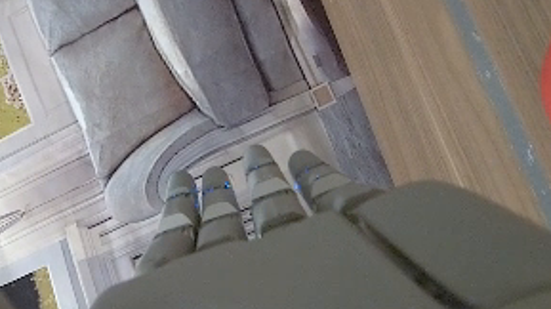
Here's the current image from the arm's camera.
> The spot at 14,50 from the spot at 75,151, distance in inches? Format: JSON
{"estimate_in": 6.3}
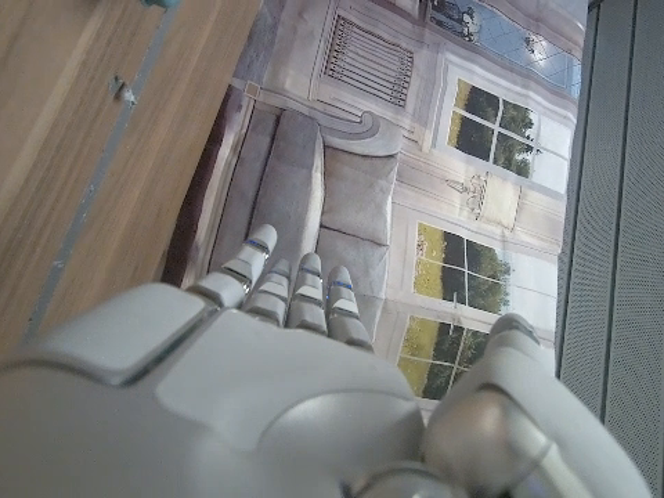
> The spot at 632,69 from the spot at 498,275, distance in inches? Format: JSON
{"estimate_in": 45.7}
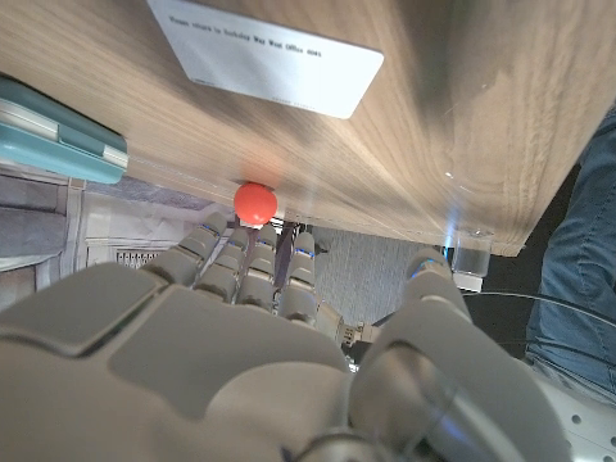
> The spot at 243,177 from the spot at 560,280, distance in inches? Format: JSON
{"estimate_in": 38.1}
